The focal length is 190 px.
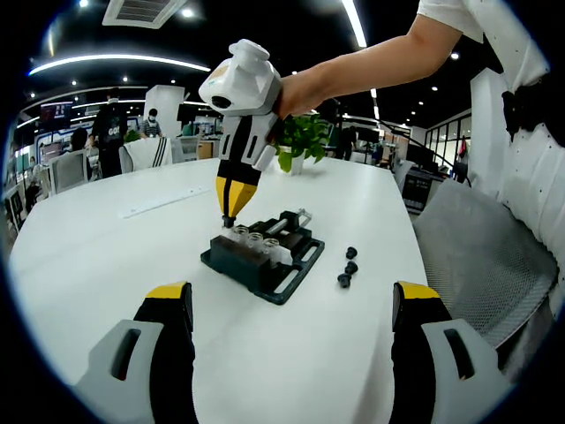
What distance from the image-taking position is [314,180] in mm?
800

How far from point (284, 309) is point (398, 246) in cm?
26.8

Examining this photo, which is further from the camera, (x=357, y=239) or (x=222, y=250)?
(x=357, y=239)

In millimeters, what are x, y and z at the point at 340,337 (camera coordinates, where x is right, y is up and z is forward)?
(50, -130, 146)

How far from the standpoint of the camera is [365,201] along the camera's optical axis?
1.902 feet

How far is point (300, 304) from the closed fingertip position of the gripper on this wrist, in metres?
0.091

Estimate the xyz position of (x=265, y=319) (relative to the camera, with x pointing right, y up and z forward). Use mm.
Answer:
(-24, -116, 165)

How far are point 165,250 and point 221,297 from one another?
0.136 metres

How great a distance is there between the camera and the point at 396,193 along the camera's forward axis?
75.7cm

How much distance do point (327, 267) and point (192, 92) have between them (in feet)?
23.132

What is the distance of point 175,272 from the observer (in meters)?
0.204

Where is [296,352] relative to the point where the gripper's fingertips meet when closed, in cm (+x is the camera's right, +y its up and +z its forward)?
(0.3, -7.4, 1.4)

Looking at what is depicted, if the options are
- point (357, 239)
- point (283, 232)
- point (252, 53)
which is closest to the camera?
point (252, 53)

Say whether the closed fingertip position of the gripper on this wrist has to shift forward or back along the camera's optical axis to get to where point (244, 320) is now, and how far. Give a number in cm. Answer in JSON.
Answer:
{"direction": "forward", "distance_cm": 4.4}

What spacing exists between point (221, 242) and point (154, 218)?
0.799ft

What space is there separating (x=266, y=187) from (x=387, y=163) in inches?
185.62

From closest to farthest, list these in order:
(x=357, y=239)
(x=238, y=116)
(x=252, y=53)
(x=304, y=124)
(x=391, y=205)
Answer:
(x=252, y=53) → (x=238, y=116) → (x=357, y=239) → (x=391, y=205) → (x=304, y=124)

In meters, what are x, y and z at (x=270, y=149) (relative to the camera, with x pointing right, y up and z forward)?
(-0.021, 0.063, 0.202)

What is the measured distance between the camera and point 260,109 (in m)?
0.181

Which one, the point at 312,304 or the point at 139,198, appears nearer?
the point at 312,304

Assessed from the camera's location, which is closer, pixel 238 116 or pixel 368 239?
pixel 238 116

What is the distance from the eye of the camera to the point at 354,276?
0.787 ft

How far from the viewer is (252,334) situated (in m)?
0.145

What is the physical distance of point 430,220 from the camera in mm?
351

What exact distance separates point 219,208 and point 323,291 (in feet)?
1.015

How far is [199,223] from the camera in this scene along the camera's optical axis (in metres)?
0.341

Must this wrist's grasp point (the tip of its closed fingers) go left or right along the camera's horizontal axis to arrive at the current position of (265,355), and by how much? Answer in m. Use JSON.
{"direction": "left", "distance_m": 0.025}
